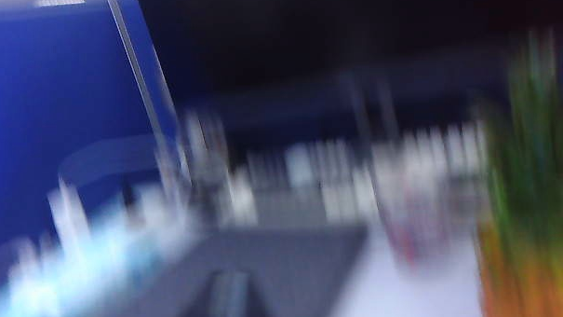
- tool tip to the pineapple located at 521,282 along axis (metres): 0.121
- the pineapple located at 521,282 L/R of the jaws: right
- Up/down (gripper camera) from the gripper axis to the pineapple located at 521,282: down
